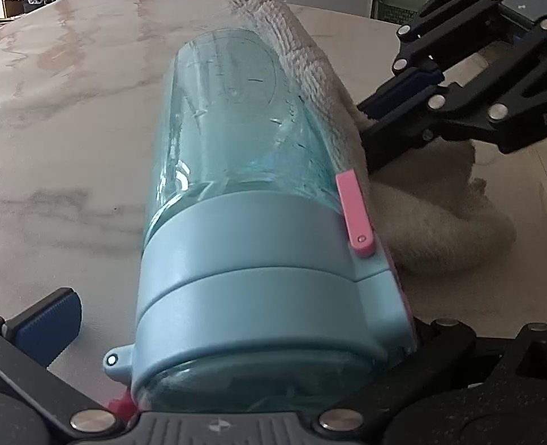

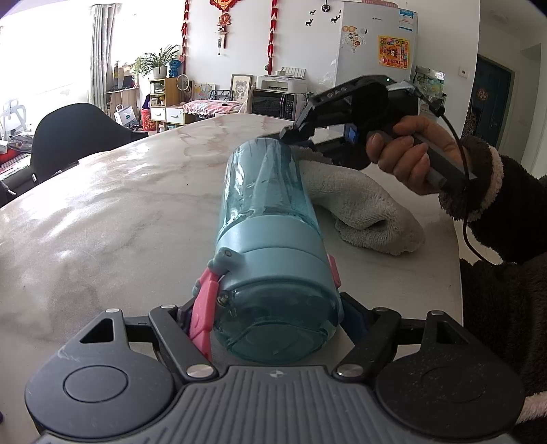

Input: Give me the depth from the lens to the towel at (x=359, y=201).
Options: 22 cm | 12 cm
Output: 22 cm
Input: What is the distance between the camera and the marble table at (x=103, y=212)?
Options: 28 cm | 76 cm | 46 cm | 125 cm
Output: 28 cm
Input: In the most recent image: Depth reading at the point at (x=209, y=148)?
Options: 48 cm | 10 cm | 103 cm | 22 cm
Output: 48 cm
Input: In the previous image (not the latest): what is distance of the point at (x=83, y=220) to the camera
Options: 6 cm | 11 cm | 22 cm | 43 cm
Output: 22 cm
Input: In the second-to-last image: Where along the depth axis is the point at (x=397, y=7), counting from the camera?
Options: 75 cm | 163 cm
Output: 163 cm
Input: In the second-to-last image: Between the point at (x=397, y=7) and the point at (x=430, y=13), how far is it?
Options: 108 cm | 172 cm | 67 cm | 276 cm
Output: 172 cm
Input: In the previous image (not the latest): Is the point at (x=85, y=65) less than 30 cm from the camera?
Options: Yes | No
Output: No
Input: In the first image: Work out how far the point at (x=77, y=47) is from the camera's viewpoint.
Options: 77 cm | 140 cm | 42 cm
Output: 42 cm
